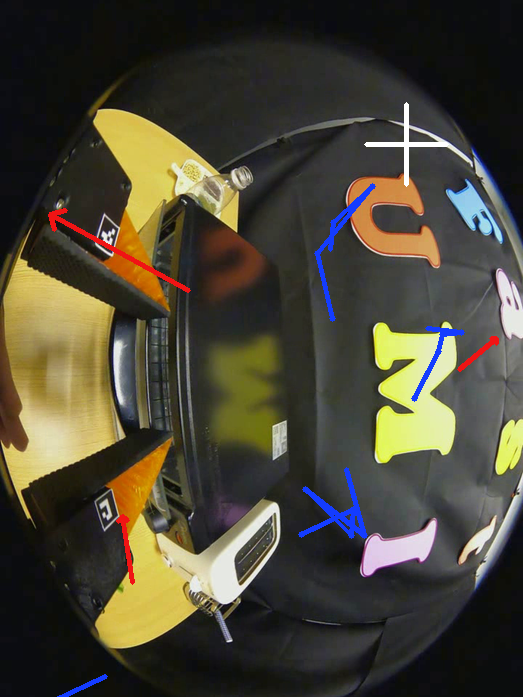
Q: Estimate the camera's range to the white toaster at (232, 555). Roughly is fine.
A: roughly 20 cm
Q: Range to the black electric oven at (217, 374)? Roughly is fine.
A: roughly 18 cm
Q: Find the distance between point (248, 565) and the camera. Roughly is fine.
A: roughly 23 cm
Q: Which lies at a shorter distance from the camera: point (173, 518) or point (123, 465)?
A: point (123, 465)
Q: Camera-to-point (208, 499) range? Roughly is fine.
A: roughly 15 cm
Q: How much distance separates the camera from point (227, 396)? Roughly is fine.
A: roughly 19 cm
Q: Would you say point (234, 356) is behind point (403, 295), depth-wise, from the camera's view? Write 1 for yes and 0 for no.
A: 0
